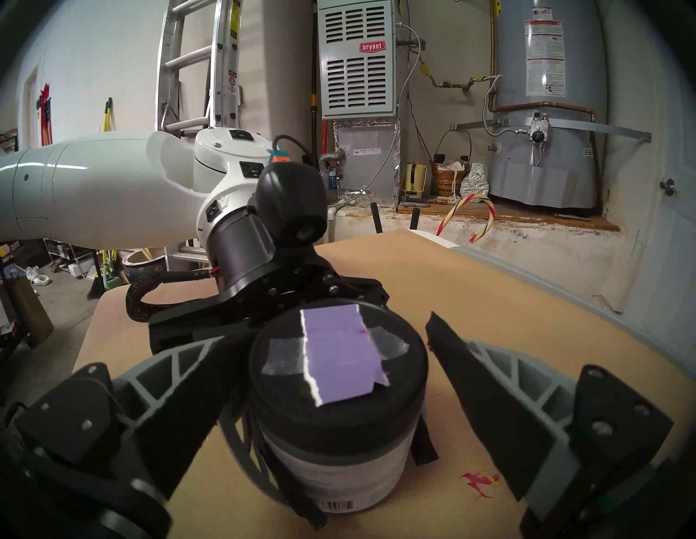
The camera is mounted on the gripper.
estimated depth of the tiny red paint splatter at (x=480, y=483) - 11.5 centimeters
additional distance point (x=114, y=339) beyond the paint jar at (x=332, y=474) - 13.2 centimeters
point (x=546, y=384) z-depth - 6.5 centimeters
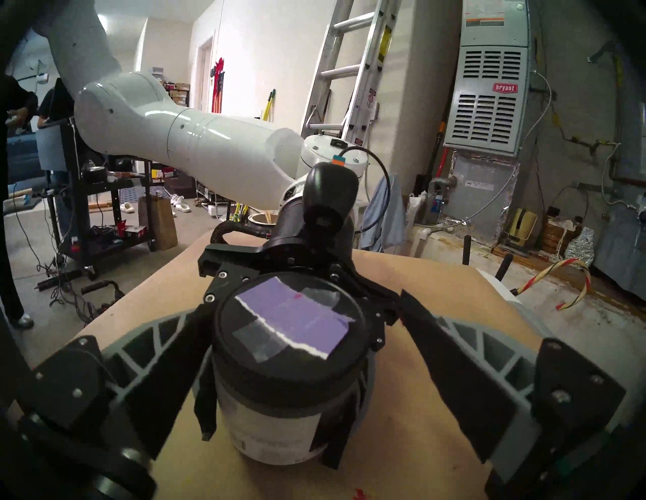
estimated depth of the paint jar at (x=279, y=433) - 9.1 centimeters
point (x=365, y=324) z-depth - 11.0 centimeters
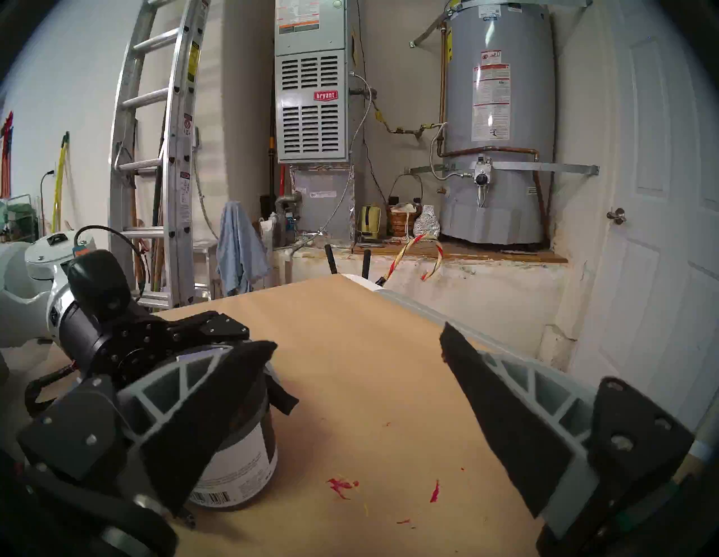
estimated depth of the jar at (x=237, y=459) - 13.3 centimeters
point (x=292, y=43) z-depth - 114.0 centimeters
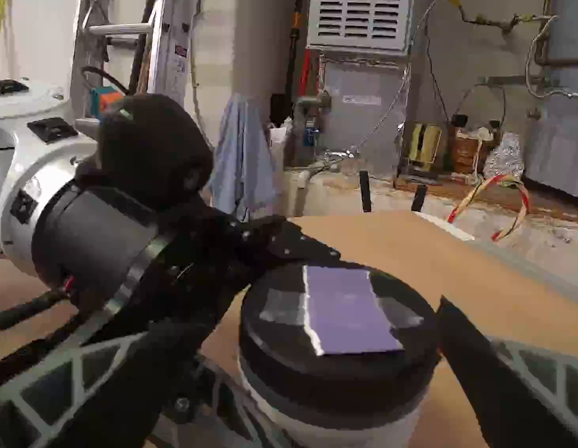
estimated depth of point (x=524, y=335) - 26.3 centimeters
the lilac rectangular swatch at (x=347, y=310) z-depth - 13.9 centimeters
